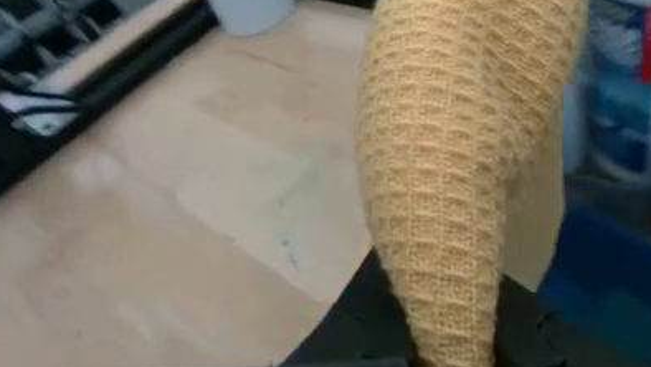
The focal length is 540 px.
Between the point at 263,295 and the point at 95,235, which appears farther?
the point at 95,235

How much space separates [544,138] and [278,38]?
577 mm

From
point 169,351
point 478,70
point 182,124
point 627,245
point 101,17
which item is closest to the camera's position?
point 478,70

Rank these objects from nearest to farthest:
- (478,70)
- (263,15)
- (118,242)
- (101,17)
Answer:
(478,70) → (118,242) → (263,15) → (101,17)

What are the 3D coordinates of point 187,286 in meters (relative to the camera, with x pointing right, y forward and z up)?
(-0.105, 0.429, -0.080)

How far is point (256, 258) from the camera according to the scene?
42.2 cm

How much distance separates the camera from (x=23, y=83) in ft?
2.35

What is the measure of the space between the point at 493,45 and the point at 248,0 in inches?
23.12

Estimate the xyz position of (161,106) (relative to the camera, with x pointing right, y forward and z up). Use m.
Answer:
(-0.183, 0.624, 0.087)

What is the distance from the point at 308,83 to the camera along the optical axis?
0.55m

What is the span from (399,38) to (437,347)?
4.7 cm

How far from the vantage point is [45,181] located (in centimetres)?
60.8

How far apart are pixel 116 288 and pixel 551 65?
43.9 centimetres

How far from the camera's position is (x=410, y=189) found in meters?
0.08

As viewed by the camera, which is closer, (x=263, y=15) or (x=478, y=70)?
(x=478, y=70)

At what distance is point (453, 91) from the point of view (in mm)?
79

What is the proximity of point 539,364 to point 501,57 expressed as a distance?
4.8 cm

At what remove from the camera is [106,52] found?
75.7 cm

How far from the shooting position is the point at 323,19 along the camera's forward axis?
24.70 inches

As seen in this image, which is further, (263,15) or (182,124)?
(263,15)

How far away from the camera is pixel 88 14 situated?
217.2 centimetres

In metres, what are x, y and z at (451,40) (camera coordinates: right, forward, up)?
(0.020, 0.081, 0.022)

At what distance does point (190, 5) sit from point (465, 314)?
73.0cm
